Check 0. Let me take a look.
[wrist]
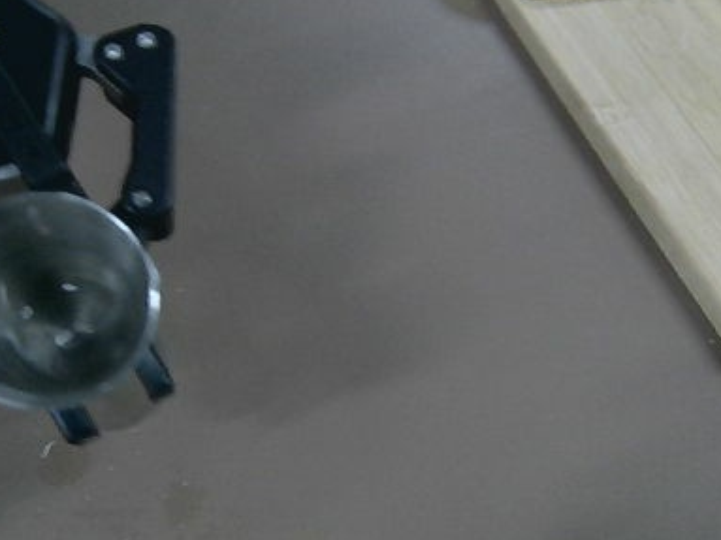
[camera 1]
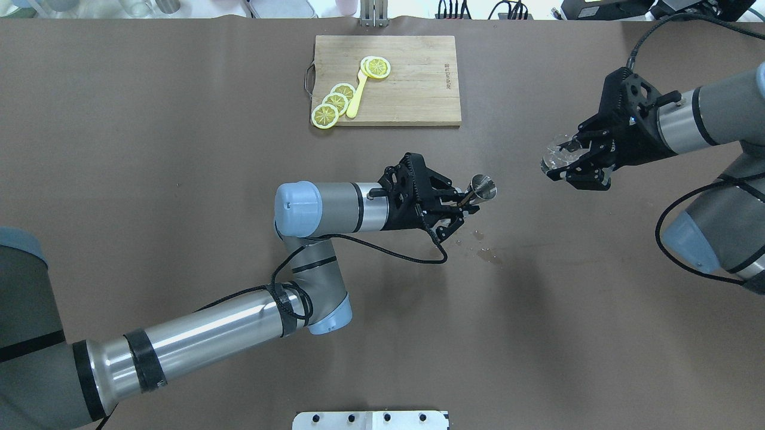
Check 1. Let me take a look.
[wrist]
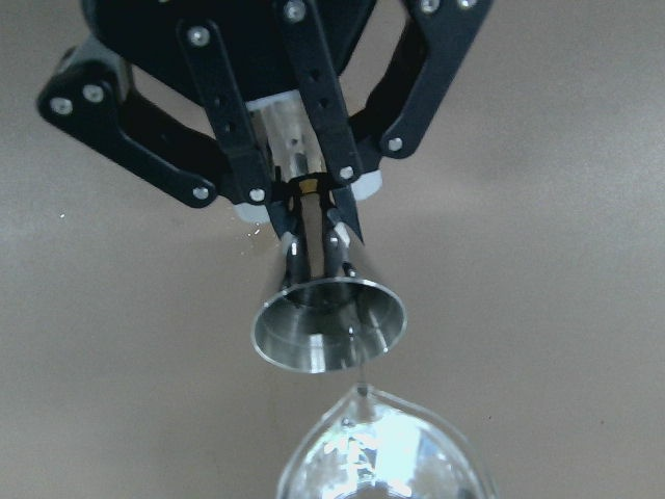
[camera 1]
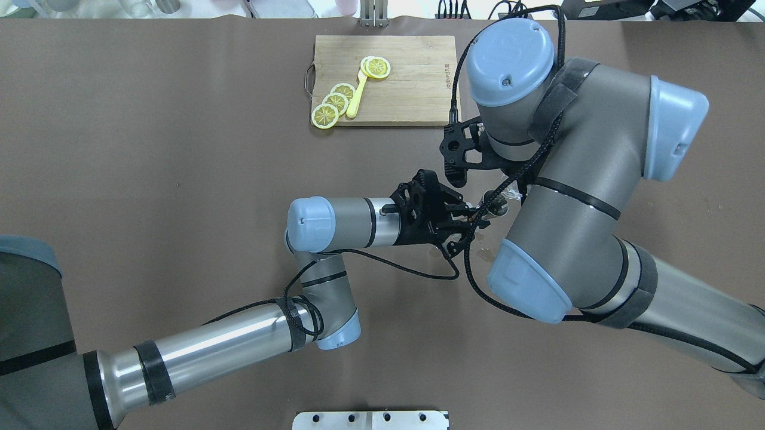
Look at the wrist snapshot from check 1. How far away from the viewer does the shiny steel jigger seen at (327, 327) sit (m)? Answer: Approximately 0.169 m.
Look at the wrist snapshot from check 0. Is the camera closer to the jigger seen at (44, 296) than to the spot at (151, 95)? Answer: Yes.
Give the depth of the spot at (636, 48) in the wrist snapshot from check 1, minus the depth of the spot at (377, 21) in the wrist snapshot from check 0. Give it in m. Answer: -0.223 m.
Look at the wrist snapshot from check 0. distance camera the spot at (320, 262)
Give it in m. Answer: Approximately 0.420 m.
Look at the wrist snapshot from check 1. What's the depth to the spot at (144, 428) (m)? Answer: Approximately 0.397 m.
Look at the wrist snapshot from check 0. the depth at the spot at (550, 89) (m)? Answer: Approximately 0.472 m.
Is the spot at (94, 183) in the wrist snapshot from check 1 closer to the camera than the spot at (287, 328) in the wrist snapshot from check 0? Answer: Yes.
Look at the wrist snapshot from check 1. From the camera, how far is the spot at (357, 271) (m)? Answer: Approximately 0.140 m.
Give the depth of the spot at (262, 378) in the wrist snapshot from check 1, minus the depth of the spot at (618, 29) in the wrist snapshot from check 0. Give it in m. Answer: -0.092 m.
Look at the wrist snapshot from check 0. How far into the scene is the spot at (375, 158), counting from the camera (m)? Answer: Approximately 0.453 m.
